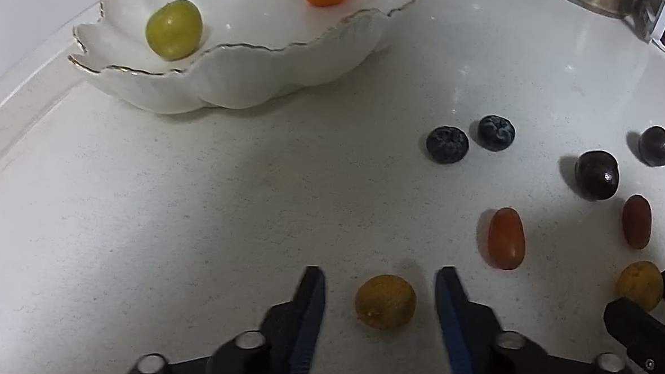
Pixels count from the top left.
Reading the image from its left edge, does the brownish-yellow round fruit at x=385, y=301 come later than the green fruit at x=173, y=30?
yes
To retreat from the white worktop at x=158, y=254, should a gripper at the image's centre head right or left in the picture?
right
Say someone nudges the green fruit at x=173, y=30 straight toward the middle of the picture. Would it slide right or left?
right
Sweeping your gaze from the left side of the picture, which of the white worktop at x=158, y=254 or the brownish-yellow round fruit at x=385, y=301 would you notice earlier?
the white worktop
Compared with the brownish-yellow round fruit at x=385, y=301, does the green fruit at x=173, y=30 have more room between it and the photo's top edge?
no
